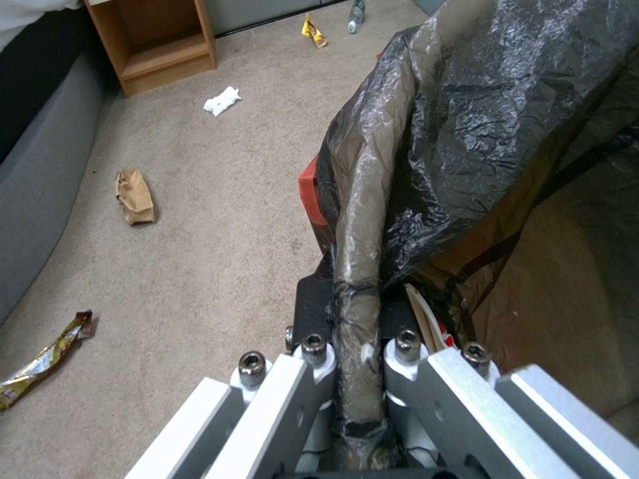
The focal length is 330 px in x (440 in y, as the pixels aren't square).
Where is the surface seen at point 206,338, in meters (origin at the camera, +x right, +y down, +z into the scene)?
(-0.212, 0.138, 0.616)

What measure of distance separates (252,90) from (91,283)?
0.671m

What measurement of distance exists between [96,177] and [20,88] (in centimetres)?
23.2

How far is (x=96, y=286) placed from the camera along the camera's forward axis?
28.59 inches

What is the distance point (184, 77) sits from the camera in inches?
50.75

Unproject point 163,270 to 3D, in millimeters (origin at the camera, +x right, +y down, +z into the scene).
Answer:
(-344, 48, 718)

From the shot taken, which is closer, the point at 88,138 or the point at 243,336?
the point at 243,336

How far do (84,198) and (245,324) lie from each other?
0.636m

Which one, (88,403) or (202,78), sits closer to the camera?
(88,403)

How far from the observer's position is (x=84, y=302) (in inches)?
27.90

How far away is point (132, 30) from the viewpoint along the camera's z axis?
135.9 centimetres

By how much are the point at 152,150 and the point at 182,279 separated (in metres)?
0.472

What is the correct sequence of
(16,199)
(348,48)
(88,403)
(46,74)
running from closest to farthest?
(88,403)
(16,199)
(46,74)
(348,48)

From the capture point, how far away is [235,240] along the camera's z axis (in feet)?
2.439

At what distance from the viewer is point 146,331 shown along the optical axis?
0.640 metres

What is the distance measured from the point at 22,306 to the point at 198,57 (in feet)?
2.889

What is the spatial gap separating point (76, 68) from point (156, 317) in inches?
32.55

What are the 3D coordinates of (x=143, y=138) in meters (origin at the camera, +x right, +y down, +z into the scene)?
(-0.572, -0.254, 1.056)

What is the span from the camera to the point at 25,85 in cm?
86.7

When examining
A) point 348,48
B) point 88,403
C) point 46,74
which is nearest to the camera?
point 88,403

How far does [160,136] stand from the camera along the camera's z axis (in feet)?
3.435

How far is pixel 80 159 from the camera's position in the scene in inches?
38.81

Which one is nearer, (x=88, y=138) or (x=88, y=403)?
(x=88, y=403)
